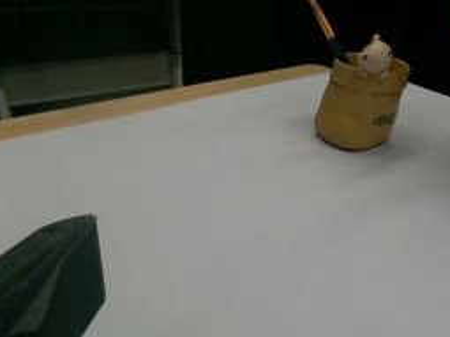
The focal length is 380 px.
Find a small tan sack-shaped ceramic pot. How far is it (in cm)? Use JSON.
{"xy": [357, 112], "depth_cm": 36.1}
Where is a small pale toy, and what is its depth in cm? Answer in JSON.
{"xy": [375, 57], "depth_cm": 32.5}
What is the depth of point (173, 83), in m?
1.792
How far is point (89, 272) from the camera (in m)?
0.080
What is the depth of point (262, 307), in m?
0.219
